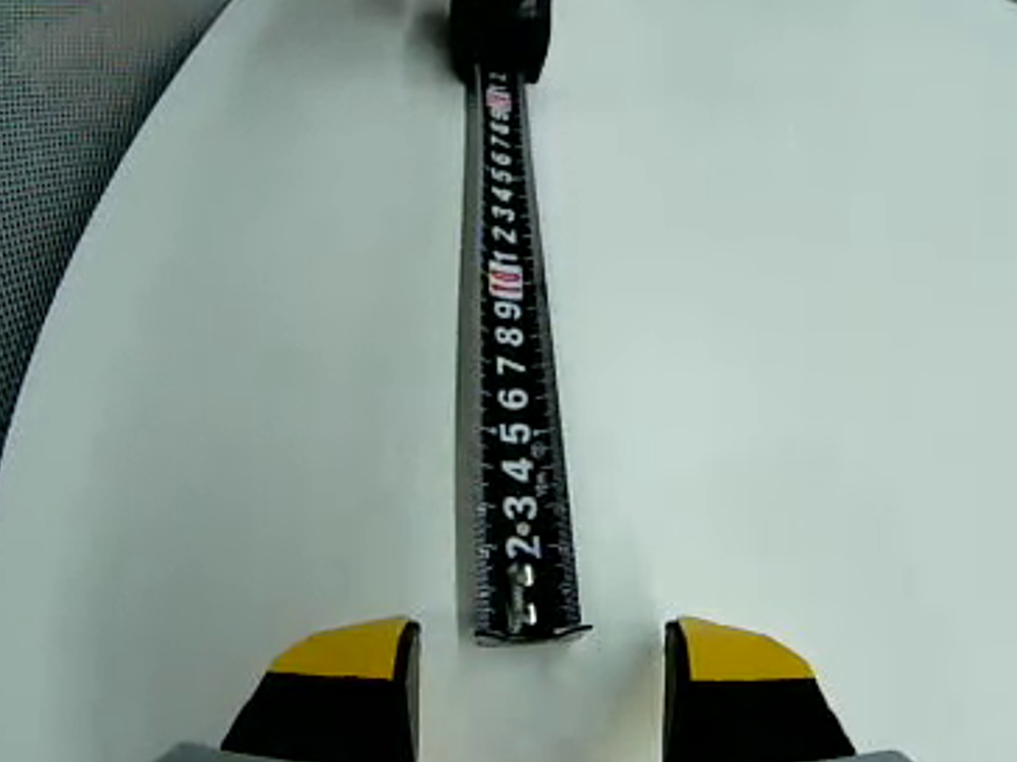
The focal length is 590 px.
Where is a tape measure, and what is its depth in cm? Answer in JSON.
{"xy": [526, 584], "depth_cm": 12.4}
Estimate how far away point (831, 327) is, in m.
0.190
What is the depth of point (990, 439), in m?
0.170
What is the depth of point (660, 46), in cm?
28.7
